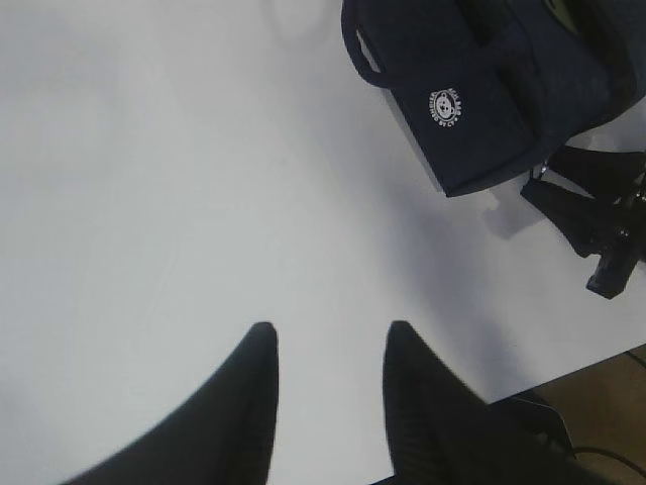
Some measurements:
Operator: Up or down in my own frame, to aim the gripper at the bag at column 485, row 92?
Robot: up
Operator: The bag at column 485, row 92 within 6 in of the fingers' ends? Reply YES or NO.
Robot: NO
